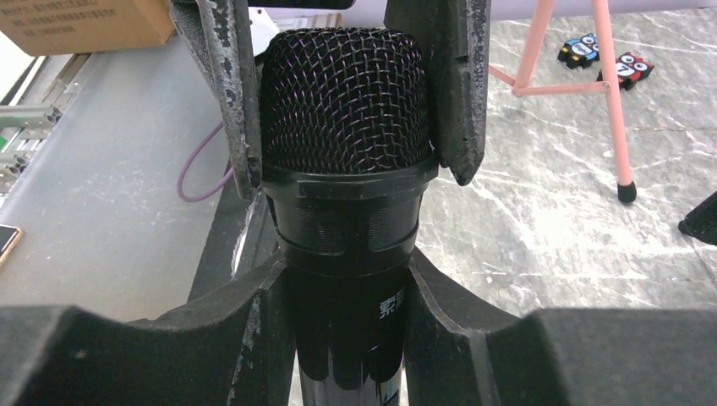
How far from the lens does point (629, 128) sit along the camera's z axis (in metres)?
0.528

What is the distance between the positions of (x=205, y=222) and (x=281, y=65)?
0.490 m

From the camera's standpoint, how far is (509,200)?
49.1 centimetres

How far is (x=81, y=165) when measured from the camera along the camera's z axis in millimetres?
618

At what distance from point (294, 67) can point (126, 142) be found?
2.247 ft

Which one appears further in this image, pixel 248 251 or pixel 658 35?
pixel 658 35

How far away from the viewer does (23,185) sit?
61.0 cm

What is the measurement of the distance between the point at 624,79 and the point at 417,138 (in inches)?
24.64

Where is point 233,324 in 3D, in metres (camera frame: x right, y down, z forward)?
(-0.024, 0.023, 0.067)

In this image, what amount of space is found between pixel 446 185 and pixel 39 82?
87.3cm

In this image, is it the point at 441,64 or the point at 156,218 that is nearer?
the point at 441,64

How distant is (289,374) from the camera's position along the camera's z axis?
0.112 metres

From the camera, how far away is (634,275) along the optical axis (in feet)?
1.377

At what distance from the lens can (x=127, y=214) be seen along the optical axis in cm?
55.1

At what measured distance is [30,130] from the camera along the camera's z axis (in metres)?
0.680

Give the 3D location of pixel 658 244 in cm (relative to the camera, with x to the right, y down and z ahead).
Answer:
(35.1, 5.1, 43.5)

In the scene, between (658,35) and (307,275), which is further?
(658,35)
